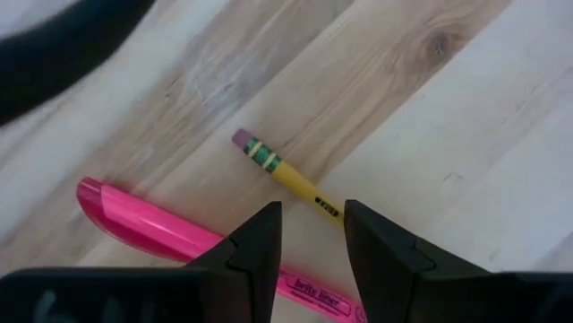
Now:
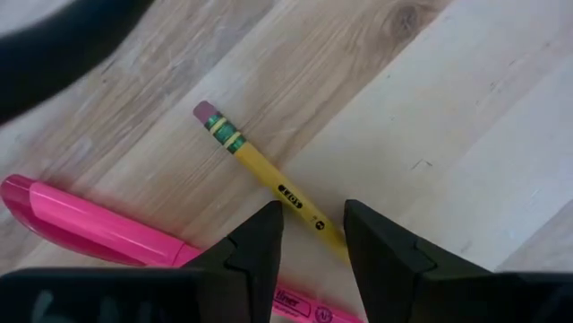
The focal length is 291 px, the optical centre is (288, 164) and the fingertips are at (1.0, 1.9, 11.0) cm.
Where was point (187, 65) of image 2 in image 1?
[241, 83]
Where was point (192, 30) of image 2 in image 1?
[248, 51]
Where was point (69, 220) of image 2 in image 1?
[131, 219]
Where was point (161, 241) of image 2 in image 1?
[211, 241]
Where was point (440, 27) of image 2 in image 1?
[470, 53]
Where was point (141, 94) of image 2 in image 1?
[198, 107]
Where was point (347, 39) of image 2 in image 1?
[387, 61]
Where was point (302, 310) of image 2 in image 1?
[342, 310]
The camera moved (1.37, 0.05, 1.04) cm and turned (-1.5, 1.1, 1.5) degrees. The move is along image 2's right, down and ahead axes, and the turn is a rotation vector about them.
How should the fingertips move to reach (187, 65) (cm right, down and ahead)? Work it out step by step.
In image 1: (241, 83)
Lens distortion: small
With the camera's turn undone = (241, 83) rotated by (1.5, -1.1, -1.5) degrees = (233, 76)
Disparity in x = 233 - 187 = 46 px
Pixels from centre = 233 - 288 = -55 px
Depth = (focal length · move right - pixels from centre · move ahead) / disparity = (291 · 1.37 - (-55) · 1.04) / 46 = (398.67 - (-57.2)) / 46 = 455.87 / 46 = 9.9 cm
Right of the camera = (x - centre x) · depth / focal length = (187 - 288) · 9.9 / 291 = -3.4 cm
Down from the camera = (y - centre y) · depth / focal length = (65 - 164) · 9.9 / 291 = -3.4 cm
Offset = (right, down, depth) - fingertips = (-3.4, -3.4, 9.9) - (1.0, 1.9, 11.0) = (-4.4, -5.3, -1.1) cm
Between the fingers? no
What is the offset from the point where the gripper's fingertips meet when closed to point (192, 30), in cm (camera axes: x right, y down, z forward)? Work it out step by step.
In image 1: (248, 51)
Lens distortion: small
With the camera's turn undone = (248, 51) rotated by (1.5, -1.1, -1.5) degrees = (239, 43)
Disparity in x = 239 - 192 = 47 px
Pixels from centre = 239 - 288 = -49 px
Depth = (focal length · move right - pixels from centre · move ahead) / disparity = (291 · 1.37 - (-49) · 1.04) / 47 = (398.67 - (-50.96)) / 47 = 449.63 / 47 = 9.6 cm
Right of the camera = (x - centre x) · depth / focal length = (192 - 288) · 9.6 / 291 = -3.2 cm
Down from the camera = (y - centre y) · depth / focal length = (30 - 164) · 9.6 / 291 = -4.4 cm
Offset = (right, down, depth) - fingertips = (-3.2, -4.4, 9.6) - (1.0, 1.9, 11.0) = (-4.2, -6.3, -1.4) cm
Between the fingers? no
